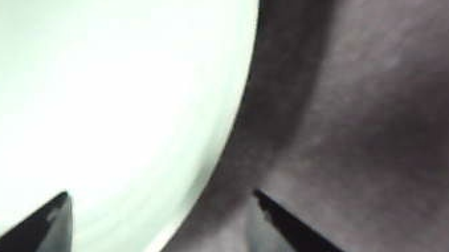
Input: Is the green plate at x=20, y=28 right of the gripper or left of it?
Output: left
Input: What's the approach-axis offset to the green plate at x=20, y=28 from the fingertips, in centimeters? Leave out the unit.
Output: 9.6
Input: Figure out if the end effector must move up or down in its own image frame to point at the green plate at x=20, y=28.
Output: up
